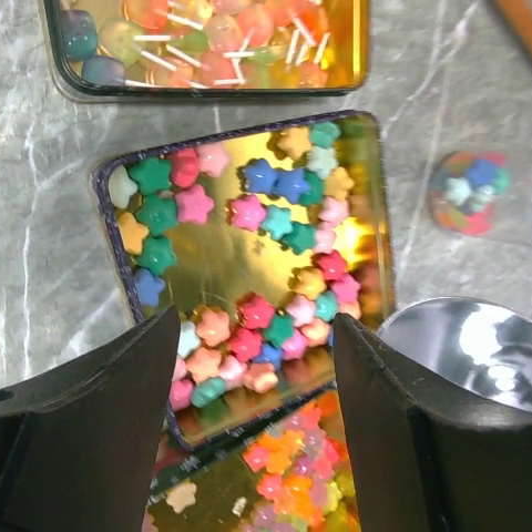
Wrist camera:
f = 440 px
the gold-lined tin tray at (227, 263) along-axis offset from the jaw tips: 108 mm
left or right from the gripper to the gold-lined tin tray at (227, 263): Left
